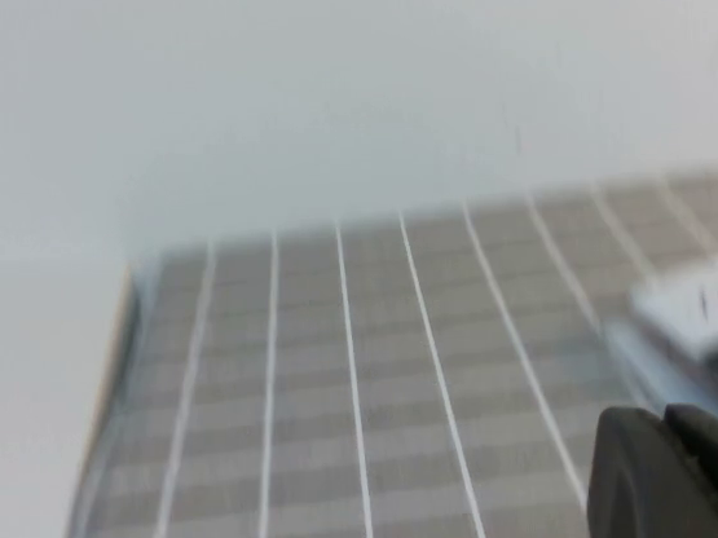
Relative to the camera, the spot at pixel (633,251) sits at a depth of 50.3 cm.
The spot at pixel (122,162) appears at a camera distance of 49.4 cm.
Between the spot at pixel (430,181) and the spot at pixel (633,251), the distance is 13.8 cm.
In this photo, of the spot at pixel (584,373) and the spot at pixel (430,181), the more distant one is the spot at pixel (430,181).
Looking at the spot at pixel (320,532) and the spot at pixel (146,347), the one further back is the spot at pixel (146,347).
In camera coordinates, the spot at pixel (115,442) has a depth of 39.8 cm.
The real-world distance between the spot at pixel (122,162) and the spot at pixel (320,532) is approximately 27.2 cm.
